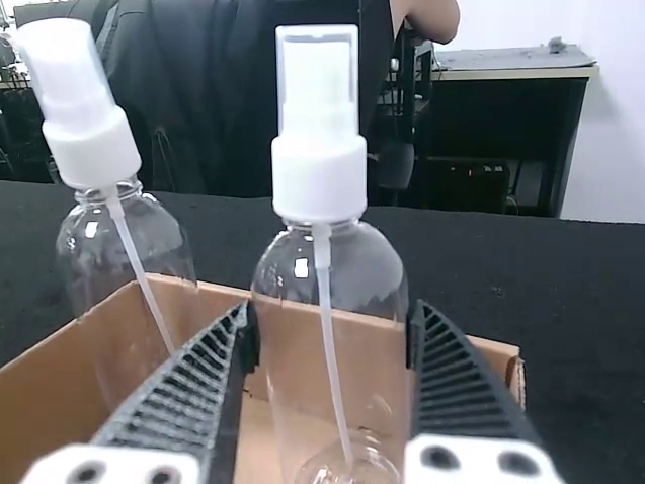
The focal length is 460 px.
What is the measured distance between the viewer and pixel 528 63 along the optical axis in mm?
1463

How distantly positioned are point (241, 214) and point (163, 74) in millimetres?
298

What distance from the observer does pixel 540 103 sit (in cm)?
149.6

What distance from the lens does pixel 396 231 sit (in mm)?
295

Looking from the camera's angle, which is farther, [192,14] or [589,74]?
[589,74]

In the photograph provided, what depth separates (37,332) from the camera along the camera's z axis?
228mm

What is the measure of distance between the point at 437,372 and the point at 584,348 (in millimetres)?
135

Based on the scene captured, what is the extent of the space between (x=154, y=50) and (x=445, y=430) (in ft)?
1.794

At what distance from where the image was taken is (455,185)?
5.145 feet

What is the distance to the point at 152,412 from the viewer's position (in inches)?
3.57

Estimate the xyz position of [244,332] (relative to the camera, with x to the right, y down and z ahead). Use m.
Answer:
(-0.020, 0.024, 0.119)

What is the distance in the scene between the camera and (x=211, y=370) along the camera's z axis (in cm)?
10.3

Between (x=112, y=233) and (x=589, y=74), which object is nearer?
(x=112, y=233)

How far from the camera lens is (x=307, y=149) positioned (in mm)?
108

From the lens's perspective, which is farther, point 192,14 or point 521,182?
point 521,182

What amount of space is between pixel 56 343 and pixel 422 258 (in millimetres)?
186

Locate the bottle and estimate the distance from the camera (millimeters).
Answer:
[327, 333], 119 millimeters

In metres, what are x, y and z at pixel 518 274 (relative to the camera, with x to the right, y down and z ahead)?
(0.106, 0.018, 0.249)
